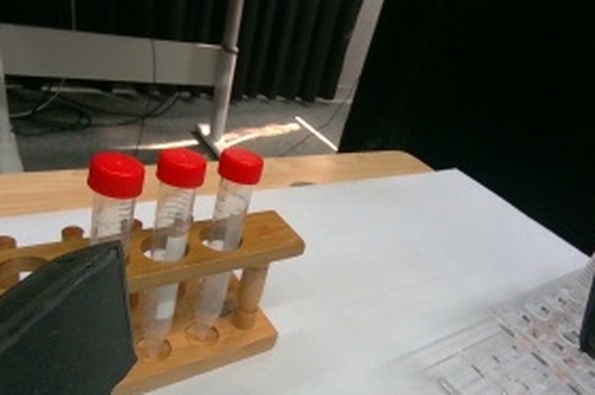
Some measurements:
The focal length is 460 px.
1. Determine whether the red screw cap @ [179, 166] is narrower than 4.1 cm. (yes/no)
yes
